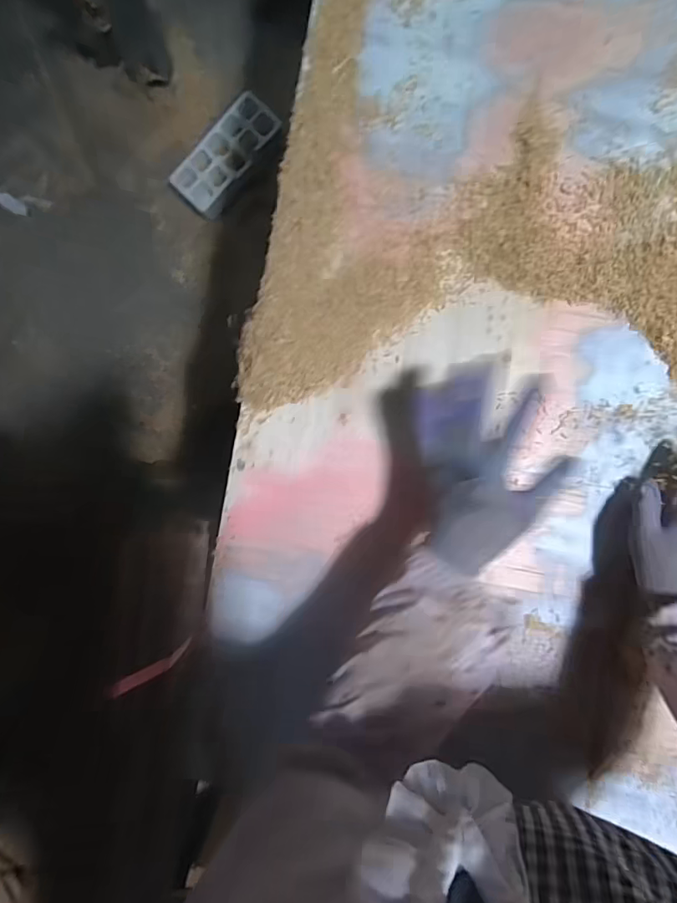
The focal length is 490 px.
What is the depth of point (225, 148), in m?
1.17
